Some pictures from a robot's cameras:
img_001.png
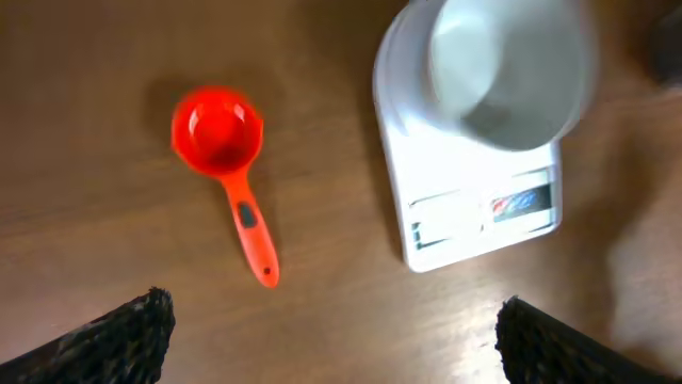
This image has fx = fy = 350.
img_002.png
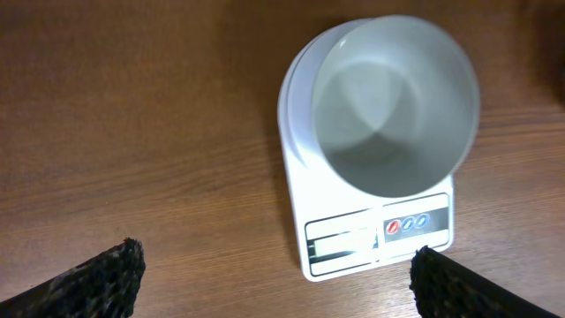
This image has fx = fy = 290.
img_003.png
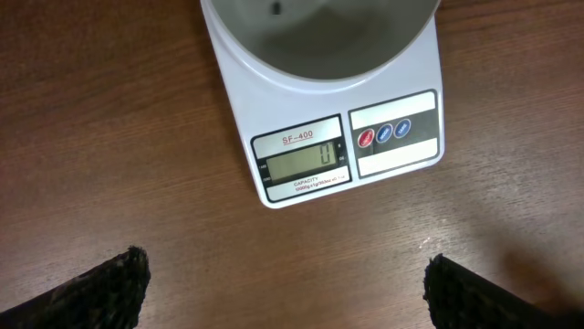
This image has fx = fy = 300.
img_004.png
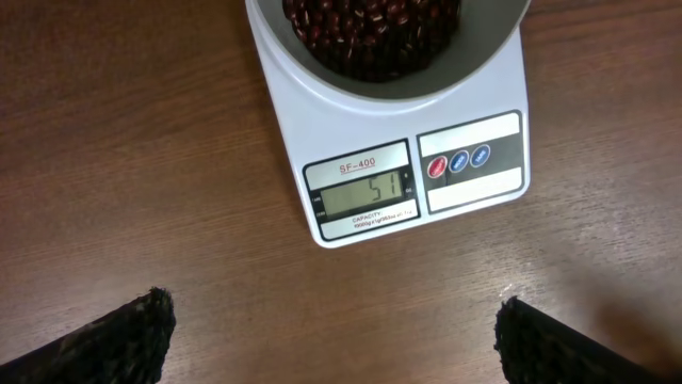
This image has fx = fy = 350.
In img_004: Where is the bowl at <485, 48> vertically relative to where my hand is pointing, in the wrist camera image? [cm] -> 6.2 up
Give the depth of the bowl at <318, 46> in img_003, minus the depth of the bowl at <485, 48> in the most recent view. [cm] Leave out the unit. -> 3.0
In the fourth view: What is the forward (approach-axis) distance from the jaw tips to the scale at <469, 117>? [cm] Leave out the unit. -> 14.3
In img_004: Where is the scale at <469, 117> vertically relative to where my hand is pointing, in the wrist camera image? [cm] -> 1.9 up
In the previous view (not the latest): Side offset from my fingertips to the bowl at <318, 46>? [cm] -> 1.7 right
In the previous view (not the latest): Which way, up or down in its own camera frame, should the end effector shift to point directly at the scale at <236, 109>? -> up
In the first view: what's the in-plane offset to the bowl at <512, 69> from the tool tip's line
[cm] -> 13.6 right / 3.9 up
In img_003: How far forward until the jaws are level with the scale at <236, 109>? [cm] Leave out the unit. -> 13.1
